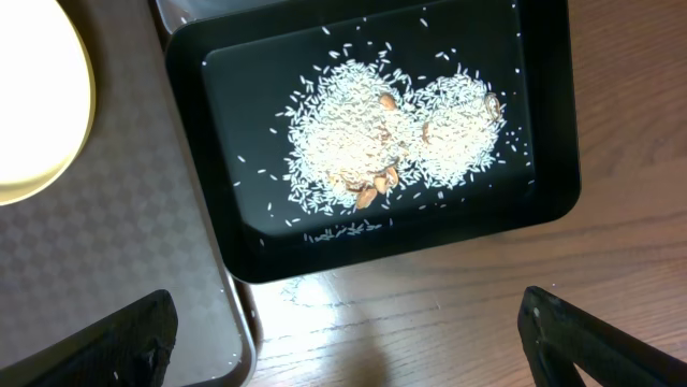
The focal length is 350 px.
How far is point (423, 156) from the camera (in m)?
0.28
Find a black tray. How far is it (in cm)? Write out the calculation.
Location: (242, 54)
Opposite edges: (194, 160), (571, 78)
Apparent span = √((571 − 194)² + (160 − 78)²) = 386 px
True span ≈ 27.9 cm
Depth = focal length × true span / apparent span = 350 × 27.9 / 386 = 25.3 cm
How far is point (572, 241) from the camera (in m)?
0.31
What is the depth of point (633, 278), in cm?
31.9
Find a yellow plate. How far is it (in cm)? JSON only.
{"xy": [46, 71], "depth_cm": 26.0}
